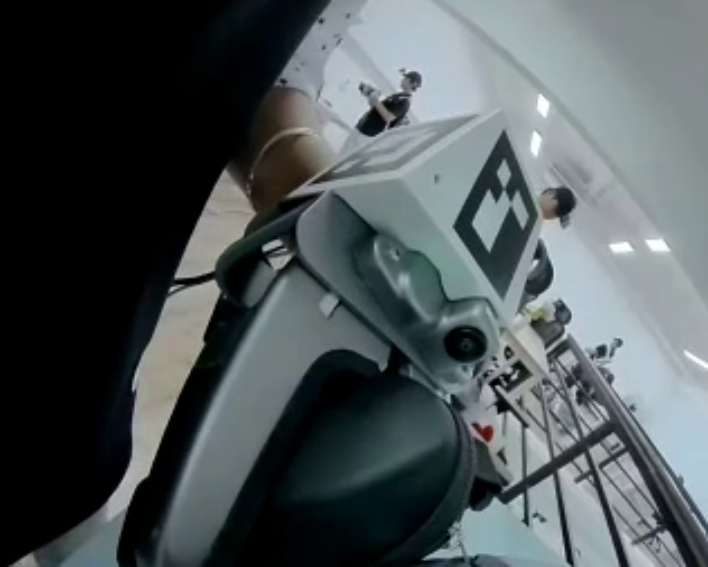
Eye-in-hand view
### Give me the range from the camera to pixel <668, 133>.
I'd estimate 199.4 centimeters.

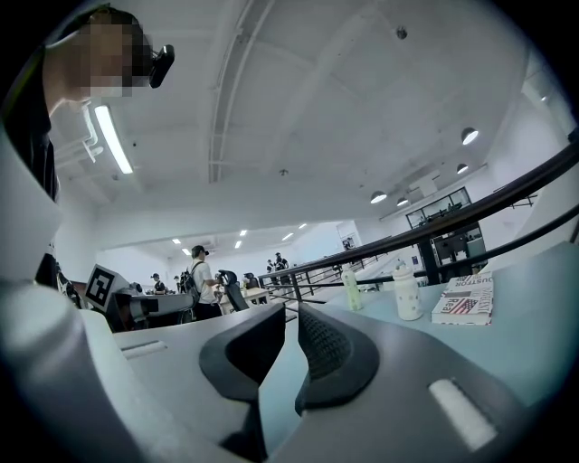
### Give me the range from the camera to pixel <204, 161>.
I'd estimate 240.4 centimeters.

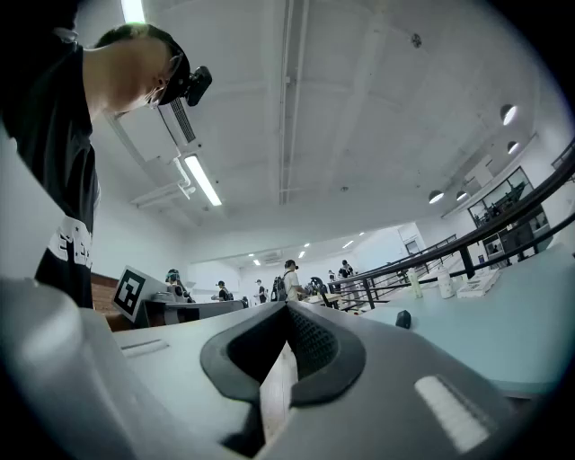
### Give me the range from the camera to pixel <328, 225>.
I'd estimate 393.8 centimeters.

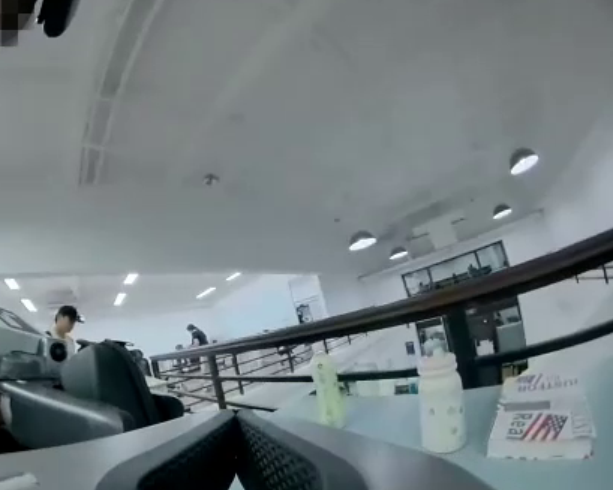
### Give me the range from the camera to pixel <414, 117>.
I'd estimate 365.1 centimeters.

